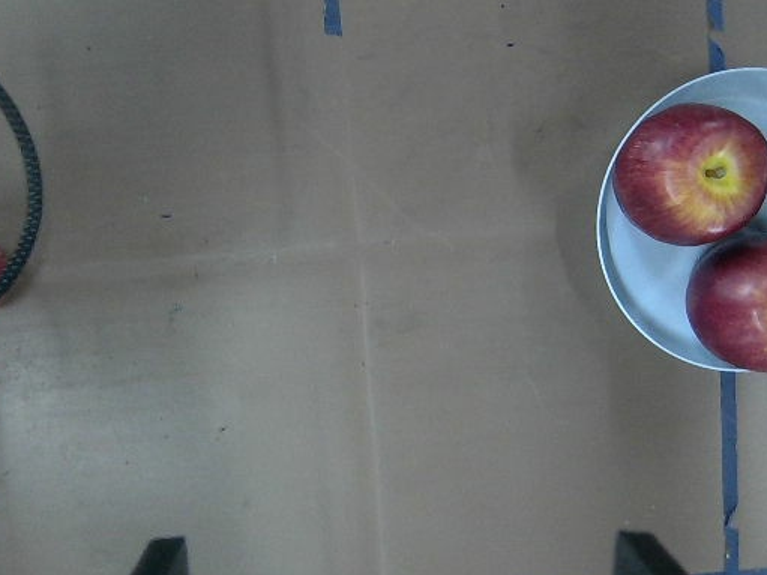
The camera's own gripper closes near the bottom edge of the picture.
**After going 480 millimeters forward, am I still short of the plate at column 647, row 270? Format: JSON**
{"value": false}

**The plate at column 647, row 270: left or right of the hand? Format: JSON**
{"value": "right"}

